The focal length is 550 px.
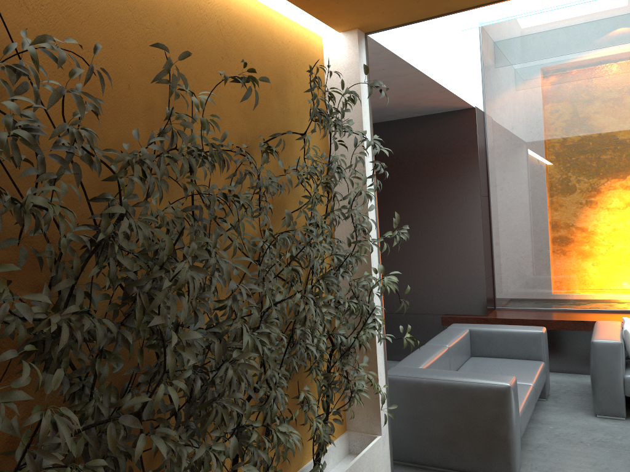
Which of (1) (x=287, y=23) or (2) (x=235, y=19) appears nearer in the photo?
(2) (x=235, y=19)

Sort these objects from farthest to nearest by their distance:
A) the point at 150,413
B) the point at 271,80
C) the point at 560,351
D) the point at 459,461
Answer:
the point at 560,351
the point at 459,461
the point at 271,80
the point at 150,413

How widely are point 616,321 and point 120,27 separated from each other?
16.7 feet

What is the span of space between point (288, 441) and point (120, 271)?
1.05m

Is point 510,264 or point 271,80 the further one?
point 510,264

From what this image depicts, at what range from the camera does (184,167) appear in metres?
1.93

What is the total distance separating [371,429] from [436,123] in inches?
159

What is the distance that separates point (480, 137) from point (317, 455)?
4.50m

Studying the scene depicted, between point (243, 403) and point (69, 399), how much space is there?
701 mm

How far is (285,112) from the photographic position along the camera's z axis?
3125 millimetres

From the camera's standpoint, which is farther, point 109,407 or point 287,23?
point 287,23

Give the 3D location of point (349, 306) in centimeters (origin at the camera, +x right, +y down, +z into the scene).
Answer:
(21, 42, 323)

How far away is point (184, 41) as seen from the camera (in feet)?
7.90

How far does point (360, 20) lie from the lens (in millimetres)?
3314

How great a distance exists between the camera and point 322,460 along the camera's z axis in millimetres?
3274

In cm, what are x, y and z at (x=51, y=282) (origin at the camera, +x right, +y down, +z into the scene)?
(-77, 14, 159)

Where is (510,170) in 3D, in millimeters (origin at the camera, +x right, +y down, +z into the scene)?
(2342, -783, 6521)

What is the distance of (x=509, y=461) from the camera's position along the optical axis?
3.56m

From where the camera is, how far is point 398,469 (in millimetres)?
3890

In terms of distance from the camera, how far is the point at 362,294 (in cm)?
352

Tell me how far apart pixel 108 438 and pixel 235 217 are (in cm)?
106

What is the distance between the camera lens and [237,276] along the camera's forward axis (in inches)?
105

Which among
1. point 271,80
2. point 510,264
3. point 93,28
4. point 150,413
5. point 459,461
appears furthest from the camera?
point 510,264
